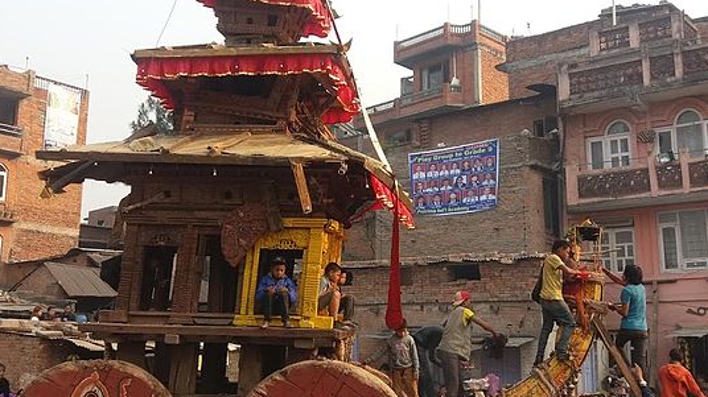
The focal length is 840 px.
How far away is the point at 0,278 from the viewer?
126 ft

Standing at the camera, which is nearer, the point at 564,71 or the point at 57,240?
the point at 564,71

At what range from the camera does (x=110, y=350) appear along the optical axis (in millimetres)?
11673

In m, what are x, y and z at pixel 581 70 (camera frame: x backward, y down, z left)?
(-28.53, -4.33, -7.69)

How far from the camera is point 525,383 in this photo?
41.4 ft

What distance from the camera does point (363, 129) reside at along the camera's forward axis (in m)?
37.3

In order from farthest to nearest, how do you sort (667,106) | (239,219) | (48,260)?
(48,260)
(667,106)
(239,219)

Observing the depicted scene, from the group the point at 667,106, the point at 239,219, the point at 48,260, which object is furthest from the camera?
the point at 48,260

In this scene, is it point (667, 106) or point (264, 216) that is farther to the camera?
point (667, 106)

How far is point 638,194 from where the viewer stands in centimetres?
2687

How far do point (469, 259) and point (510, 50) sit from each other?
16.3 meters

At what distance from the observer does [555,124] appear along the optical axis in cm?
3086

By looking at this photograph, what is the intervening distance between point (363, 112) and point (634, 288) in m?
4.95

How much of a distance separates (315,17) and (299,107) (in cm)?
145

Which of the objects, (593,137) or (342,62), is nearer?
(342,62)

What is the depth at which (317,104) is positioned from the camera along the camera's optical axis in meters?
12.9

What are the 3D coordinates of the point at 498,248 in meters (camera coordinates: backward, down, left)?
(-29.40, 1.74, -5.02)

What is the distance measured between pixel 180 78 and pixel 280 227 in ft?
8.75

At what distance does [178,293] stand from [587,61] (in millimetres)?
22313

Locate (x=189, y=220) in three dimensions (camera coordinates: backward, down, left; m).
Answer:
(-11.21, 0.30, 2.21)

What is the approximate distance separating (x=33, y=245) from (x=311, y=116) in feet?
103

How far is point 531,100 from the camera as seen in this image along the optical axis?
31.1 m

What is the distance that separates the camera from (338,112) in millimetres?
14088
